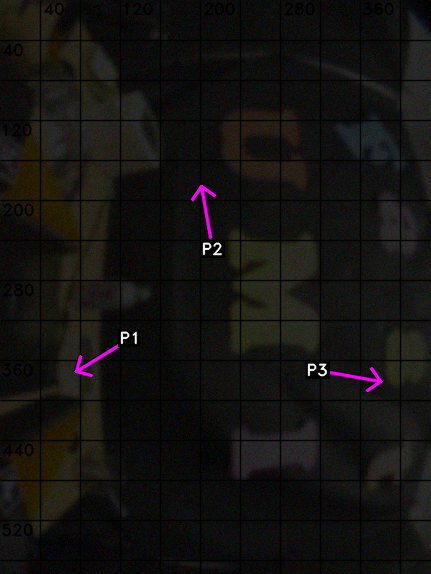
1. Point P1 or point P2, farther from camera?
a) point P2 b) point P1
a) point P2
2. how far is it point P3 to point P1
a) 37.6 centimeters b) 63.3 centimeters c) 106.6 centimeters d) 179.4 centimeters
c) 106.6 centimeters
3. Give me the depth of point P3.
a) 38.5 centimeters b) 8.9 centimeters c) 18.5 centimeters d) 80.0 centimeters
d) 80.0 centimeters
